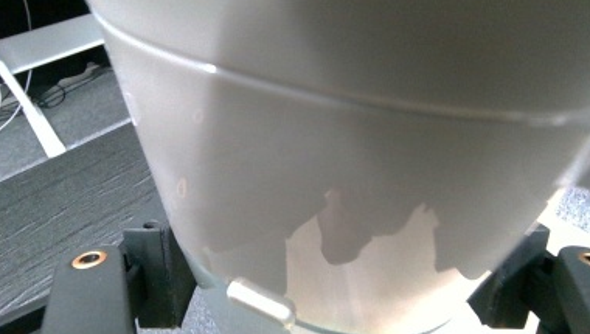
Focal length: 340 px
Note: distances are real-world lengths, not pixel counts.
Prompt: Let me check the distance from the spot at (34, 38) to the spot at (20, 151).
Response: ~0.50 meters.

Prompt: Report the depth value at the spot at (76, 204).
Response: ~0.41 meters.

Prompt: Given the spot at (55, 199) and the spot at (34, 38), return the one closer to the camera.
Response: The spot at (55, 199).

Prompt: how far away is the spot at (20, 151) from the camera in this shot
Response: ~1.43 meters.

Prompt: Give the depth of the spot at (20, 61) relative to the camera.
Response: ~1.43 meters.

